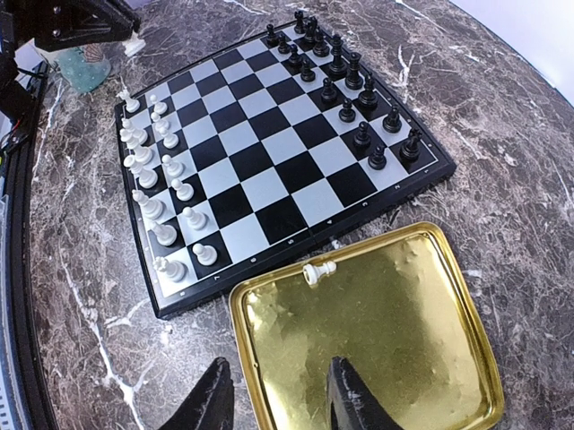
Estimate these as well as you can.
Measured from the camera, the closer of point (163, 45) and point (137, 236) is point (137, 236).
Point (536, 236) is at a depth of 0.21 meters.
Going straight from point (398, 179) to point (536, 236) covers 0.15 meters.
Relative to the camera, point (398, 179) sits at a depth of 0.24 meters.
From the camera's viewpoint, the farther of point (120, 414) and point (62, 308) is point (62, 308).
Looking through the camera, point (366, 133) is about 0.24 meters away.
Straight-line distance, point (137, 236) to point (366, 133): 0.22 meters.
